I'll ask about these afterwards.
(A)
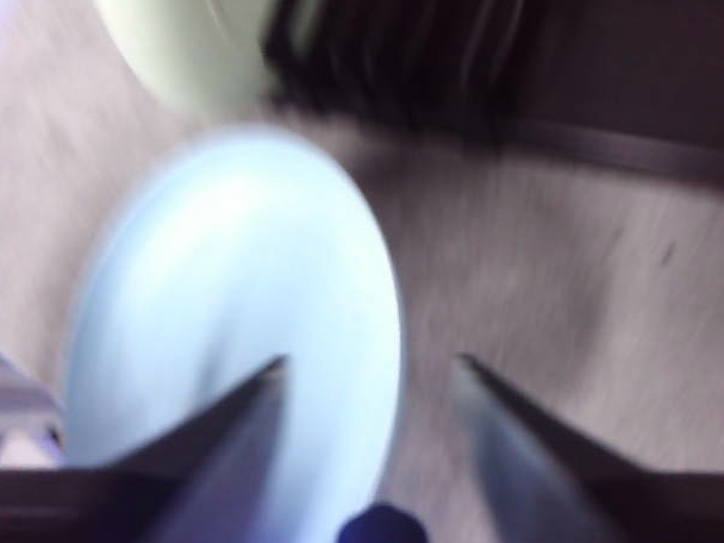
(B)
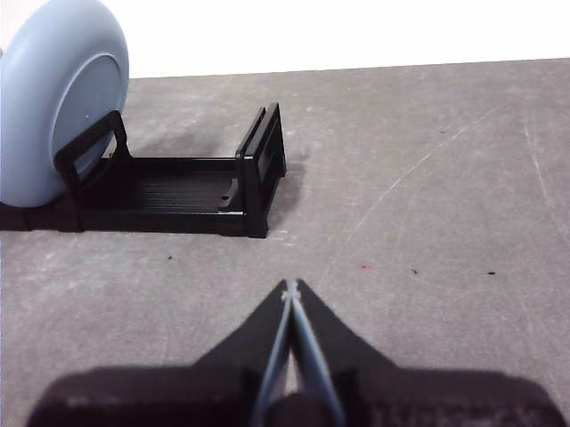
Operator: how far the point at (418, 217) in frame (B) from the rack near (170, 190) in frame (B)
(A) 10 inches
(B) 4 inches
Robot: A
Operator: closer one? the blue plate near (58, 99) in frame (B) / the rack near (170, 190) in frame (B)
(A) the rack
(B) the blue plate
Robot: B
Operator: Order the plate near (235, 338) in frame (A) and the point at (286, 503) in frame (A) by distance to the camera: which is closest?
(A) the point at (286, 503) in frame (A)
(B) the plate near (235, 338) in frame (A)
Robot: A
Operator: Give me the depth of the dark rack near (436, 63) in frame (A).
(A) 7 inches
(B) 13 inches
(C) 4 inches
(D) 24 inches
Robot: B
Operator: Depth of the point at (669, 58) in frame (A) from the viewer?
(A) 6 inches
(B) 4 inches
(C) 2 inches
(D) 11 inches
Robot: D
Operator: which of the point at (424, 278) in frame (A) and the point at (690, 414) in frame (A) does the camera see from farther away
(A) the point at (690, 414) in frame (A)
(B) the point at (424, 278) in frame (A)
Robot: B
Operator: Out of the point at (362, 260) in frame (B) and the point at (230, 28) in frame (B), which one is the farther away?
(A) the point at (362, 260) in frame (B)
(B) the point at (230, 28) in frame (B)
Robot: B
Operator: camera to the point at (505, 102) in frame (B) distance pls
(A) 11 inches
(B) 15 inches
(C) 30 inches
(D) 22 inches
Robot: D
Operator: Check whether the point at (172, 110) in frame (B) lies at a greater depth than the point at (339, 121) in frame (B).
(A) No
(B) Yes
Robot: B
